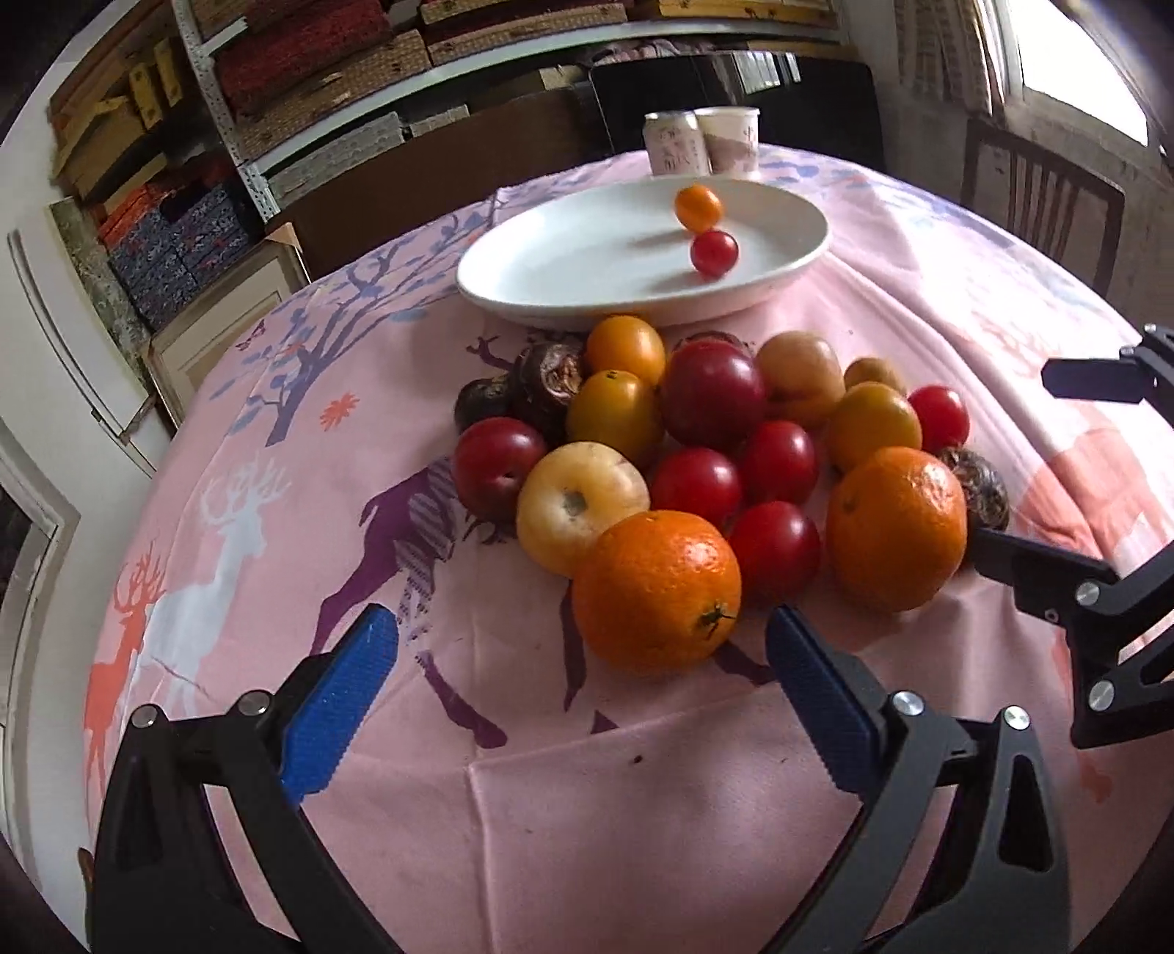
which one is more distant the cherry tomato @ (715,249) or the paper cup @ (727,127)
The paper cup
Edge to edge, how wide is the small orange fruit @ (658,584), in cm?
4.3 cm
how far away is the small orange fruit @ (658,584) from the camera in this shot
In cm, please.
10.2 cm
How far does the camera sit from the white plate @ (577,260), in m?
0.308 m
